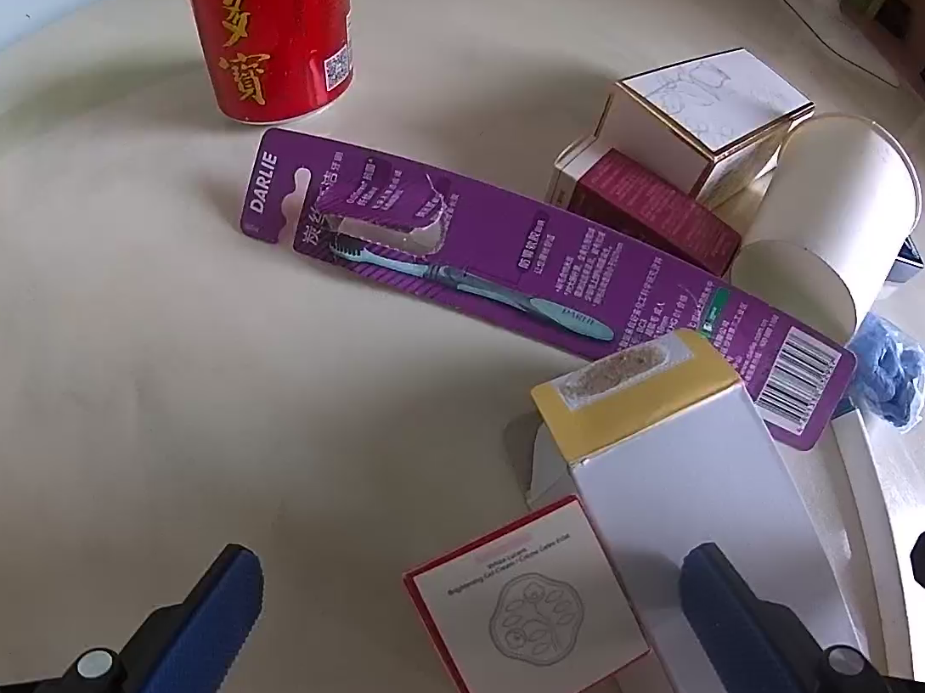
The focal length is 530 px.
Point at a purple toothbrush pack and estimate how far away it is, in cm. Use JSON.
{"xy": [511, 266], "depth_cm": 16.6}
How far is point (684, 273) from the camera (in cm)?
15.7
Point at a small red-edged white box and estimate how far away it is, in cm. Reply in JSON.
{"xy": [525, 618], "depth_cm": 10.1}
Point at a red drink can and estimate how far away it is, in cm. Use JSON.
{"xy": [266, 2], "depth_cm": 13.3}
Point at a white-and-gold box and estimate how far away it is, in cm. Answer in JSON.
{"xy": [717, 109], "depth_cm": 16.1}
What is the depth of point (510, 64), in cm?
22.8
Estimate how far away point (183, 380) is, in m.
0.156
